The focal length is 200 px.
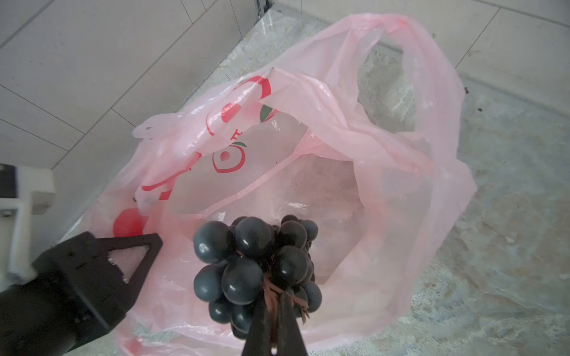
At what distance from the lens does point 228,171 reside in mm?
329

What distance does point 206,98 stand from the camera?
0.579 ft

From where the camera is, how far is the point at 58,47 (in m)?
0.287

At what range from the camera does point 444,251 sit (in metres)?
0.241

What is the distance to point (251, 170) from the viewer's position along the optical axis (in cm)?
32.3

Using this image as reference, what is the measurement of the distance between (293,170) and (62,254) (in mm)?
255

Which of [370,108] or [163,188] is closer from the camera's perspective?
[163,188]

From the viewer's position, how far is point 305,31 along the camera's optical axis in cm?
39.0

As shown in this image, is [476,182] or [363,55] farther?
[476,182]

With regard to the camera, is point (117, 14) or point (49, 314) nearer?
point (49, 314)

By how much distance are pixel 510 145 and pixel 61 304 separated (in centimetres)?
48.9

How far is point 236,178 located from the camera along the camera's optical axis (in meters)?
0.323

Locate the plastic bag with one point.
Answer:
(386, 154)

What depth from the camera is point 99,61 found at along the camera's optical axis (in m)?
0.329

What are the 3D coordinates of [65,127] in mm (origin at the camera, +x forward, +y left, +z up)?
(335, 351, 102)

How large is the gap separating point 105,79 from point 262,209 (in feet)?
1.141

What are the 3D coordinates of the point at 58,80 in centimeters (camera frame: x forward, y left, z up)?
(30.2, 32.7, 15.7)

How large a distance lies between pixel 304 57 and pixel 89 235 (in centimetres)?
21.6
